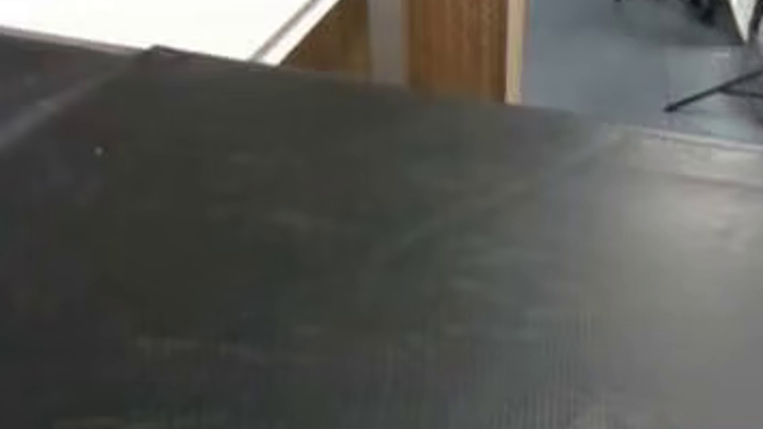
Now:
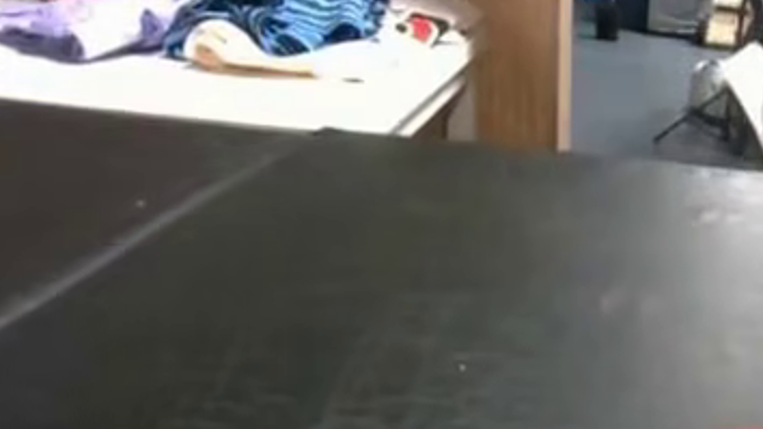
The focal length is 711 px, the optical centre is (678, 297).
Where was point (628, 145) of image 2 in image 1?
[586, 3]
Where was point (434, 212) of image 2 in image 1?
[314, 229]
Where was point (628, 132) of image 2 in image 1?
out of view
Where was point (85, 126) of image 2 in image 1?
out of view
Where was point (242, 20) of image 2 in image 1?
out of view
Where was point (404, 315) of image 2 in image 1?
out of view
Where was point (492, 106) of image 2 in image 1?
out of view
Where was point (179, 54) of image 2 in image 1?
out of view
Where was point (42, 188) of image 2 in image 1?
out of view
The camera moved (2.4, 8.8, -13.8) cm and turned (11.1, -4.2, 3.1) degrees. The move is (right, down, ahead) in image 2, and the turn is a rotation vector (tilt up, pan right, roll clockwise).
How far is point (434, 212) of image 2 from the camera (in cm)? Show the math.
Same point in image 1: (314, 229)
Lens distortion: small
Corrected for the turn = (314, 229) rotated by (-11.1, 4.2, -3.1) degrees = (377, 385)
Parallax in y = 385 - 212 = 173 px
Pixels from centre = 385 - 297 = 88 px
Depth = (focal length * move down - pixels from centre * move ahead) / parallax = (711 * 8.8 - 88 * (-13.8)) / 173 = (6256.8 - (-1214.4)) / 173 = 7471.2 / 173 = 43.2 cm
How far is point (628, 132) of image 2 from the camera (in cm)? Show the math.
Same point in image 1: out of view, so can't triangulate
Depth: about 339.4 cm
